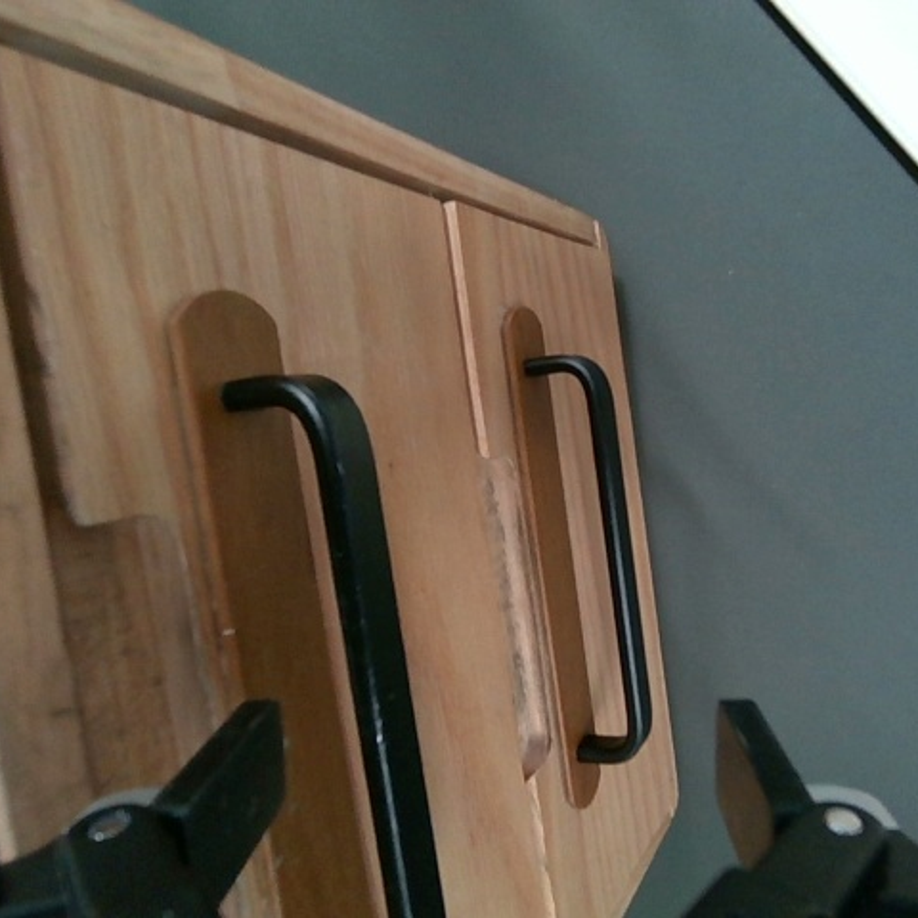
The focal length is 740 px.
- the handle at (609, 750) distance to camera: 30.5 cm
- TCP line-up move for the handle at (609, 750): right by 3.8 cm / down by 8.6 cm
